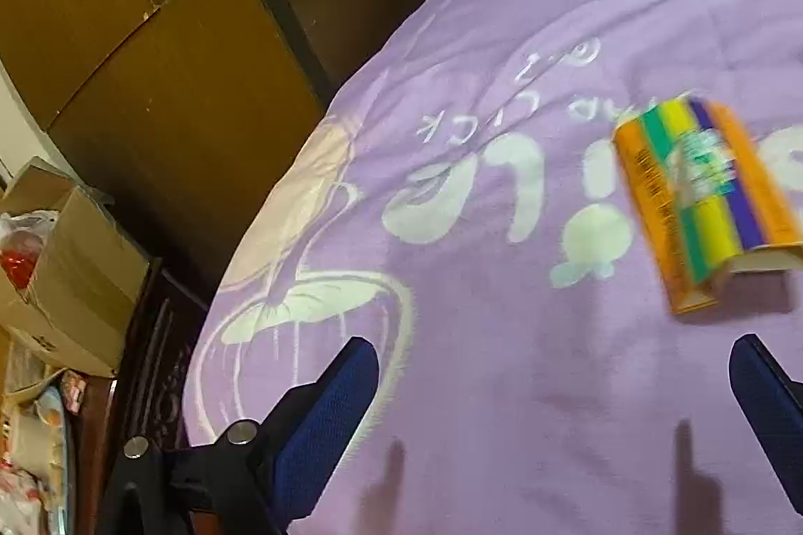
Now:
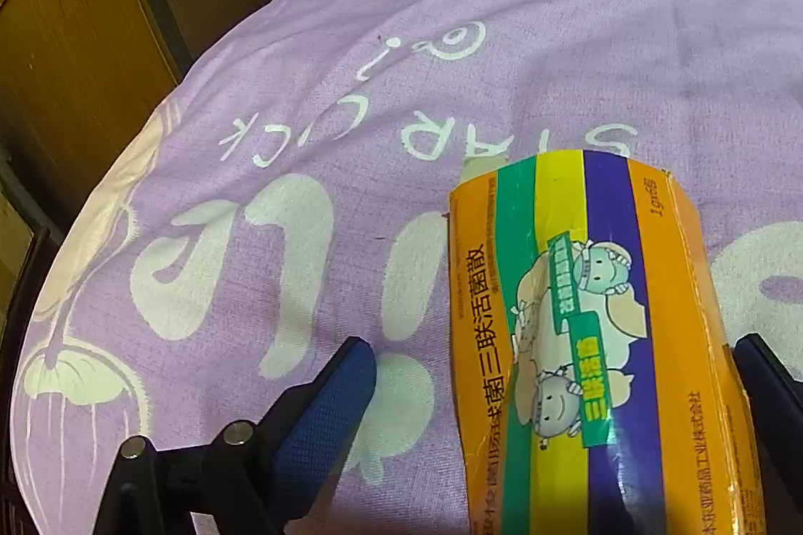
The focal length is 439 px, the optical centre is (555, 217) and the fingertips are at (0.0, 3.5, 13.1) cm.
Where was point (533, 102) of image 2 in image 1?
[640, 83]
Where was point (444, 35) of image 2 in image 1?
[573, 49]
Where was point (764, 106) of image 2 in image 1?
[779, 67]
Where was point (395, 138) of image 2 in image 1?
[566, 110]
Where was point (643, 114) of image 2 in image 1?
[707, 82]
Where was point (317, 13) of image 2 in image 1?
[456, 42]
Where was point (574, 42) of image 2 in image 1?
[657, 43]
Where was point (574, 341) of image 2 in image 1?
[703, 164]
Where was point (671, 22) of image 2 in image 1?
[711, 23]
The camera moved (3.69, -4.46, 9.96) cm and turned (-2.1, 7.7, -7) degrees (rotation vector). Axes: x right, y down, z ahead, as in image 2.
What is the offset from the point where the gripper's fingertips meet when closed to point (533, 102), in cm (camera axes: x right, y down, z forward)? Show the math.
Same point in image 1: (640, 83)
Lens distortion: too large to triangulate
Depth by eye ~ 16.0 cm
Right of the camera = (x - centre x) * depth / focal length = (533 - 555) * 16.0 / 439 = -0.8 cm
Down from the camera = (y - centre y) * depth / focal length = (102 - 217) * 16.0 / 439 = -4.2 cm
From the fingertips = (right, down, depth) - fingertips = (-0.8, -4.2, 16.0) - (0.0, 3.5, 13.1) = (-0.8, -7.7, 2.9) cm
Between the fingers? no
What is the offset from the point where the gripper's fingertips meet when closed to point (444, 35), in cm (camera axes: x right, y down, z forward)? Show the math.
Same point in image 1: (573, 49)
Lens distortion: too large to triangulate
Depth by eye ~ 18.2 cm
Right of the camera ~ -5.1 cm
Down from the camera ~ -8.3 cm
From the fingertips = (right, down, depth) - fingertips = (-5.1, -8.3, 18.2) - (0.0, 3.5, 13.1) = (-5.1, -11.8, 5.1) cm
Between the fingers? no
